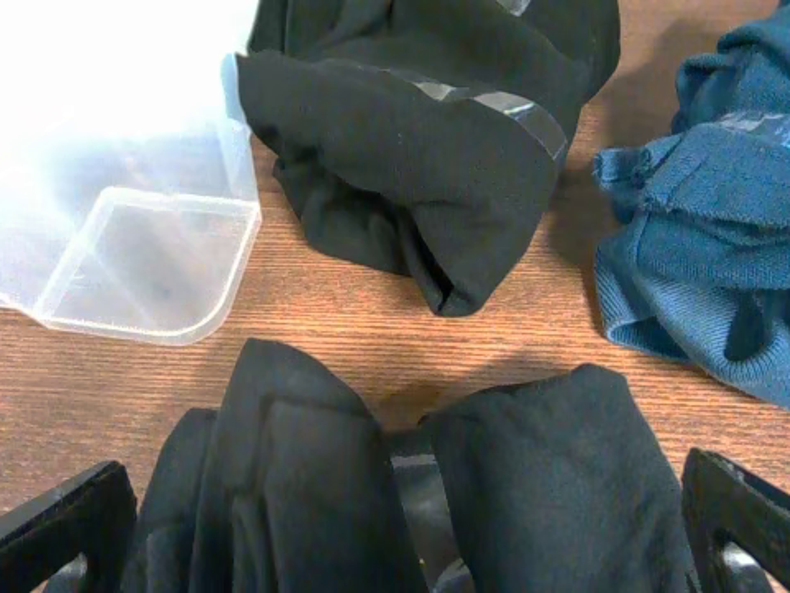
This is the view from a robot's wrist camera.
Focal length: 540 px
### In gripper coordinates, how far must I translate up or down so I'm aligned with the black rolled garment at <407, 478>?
0.054 metres down

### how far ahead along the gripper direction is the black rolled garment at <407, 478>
0.059 metres

